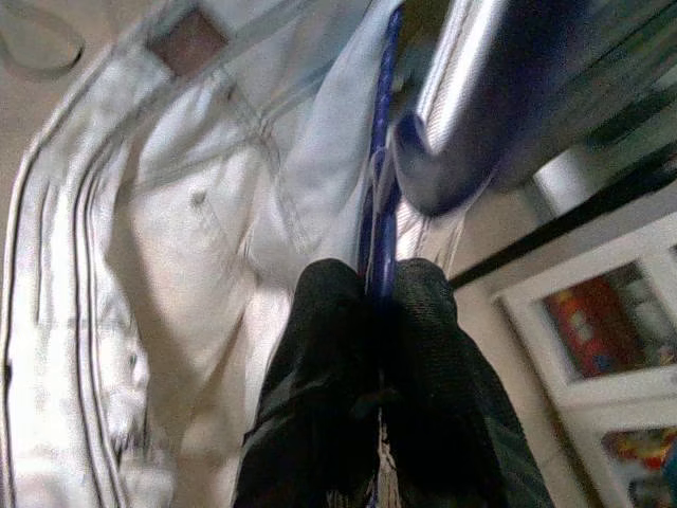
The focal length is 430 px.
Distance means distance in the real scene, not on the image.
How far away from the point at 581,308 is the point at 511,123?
114.1 cm

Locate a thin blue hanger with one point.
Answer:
[384, 159]

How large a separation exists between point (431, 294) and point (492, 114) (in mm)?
35

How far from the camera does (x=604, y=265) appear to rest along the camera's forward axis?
942mm

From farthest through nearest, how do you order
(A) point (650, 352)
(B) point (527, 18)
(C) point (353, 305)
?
(A) point (650, 352) > (C) point (353, 305) > (B) point (527, 18)

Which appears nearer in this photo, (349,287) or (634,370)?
(349,287)

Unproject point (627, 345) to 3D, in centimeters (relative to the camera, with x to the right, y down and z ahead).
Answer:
(65.0, 21.8, 96.6)

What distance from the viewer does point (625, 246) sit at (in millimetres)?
900

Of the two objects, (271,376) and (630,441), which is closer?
(271,376)

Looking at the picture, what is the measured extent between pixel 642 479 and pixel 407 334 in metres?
1.23

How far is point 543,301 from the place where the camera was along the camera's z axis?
3.537ft

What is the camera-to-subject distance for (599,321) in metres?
1.02

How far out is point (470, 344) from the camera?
0.07 meters

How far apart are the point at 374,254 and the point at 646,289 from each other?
107.0 centimetres

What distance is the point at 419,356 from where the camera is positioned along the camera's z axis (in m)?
0.07

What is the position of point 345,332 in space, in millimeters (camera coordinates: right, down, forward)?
(1, 13, 69)

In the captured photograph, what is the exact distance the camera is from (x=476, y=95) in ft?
0.20

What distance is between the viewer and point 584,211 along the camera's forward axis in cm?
47.9
